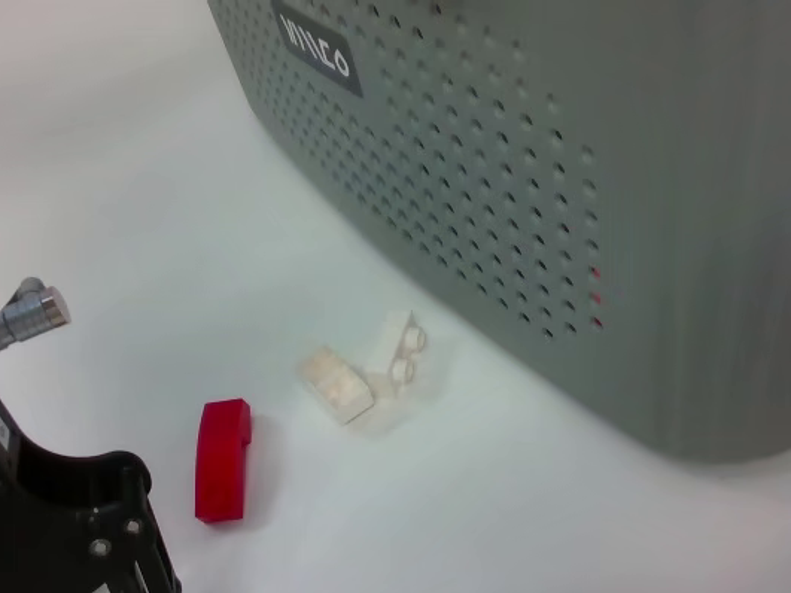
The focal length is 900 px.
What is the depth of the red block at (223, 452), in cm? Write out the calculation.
Real size ~ 4.7 cm
Edges: (218, 523), (227, 399)
Apparent size = sqrt((227 - 218)**2 + (523 - 399)**2) = 124 px
Depth = focal length * real size / apparent size = 900 * 4.7 / 124 = 34.1 cm
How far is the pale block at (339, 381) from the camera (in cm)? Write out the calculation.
Real size ~ 1.7 cm
Edges: (320, 399), (354, 369)
Apparent size = sqrt((354 - 320)**2 + (399 - 369)**2) = 45 px
Depth = focal length * real size / apparent size = 900 * 1.7 / 45 = 34.0 cm
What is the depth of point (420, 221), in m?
0.308
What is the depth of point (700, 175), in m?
0.188
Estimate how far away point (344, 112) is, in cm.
31.1
